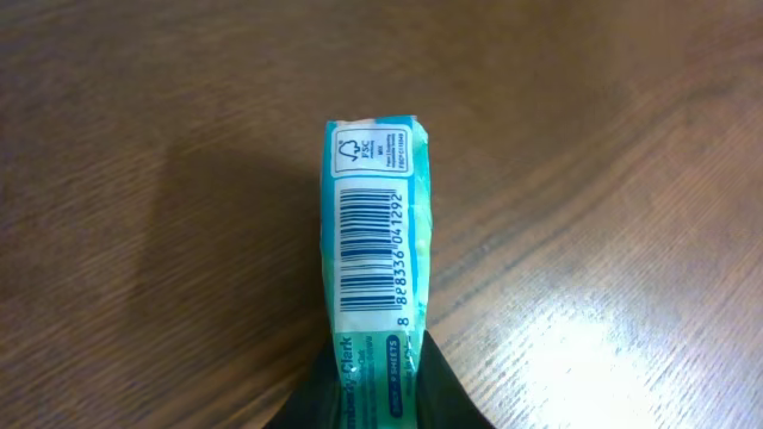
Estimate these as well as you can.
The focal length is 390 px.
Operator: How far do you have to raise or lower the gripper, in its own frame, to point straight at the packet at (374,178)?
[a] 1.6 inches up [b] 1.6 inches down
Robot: a
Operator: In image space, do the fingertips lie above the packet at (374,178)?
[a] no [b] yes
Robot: a
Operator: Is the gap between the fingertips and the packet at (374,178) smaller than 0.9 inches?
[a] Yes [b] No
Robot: b
